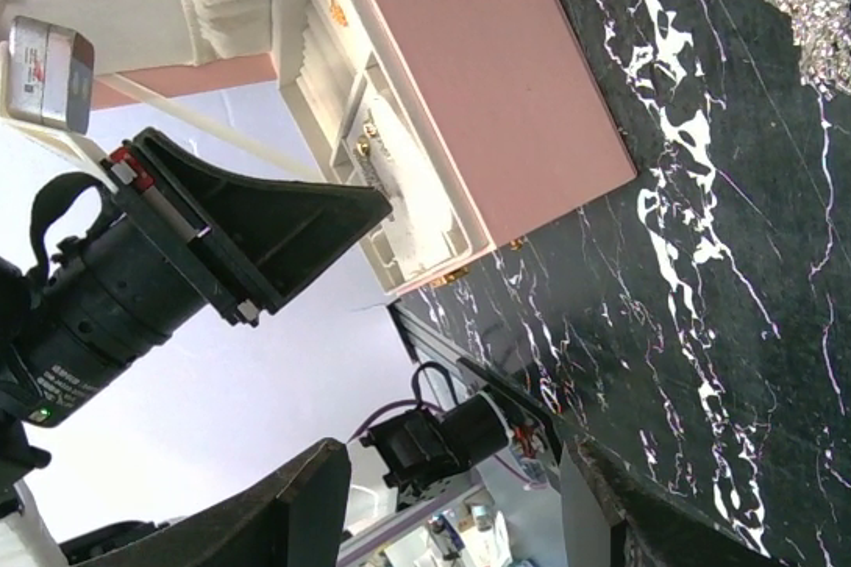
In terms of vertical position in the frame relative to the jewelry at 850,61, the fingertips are further down.
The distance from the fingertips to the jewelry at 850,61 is 159 millimetres.
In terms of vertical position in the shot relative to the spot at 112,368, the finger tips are further down.
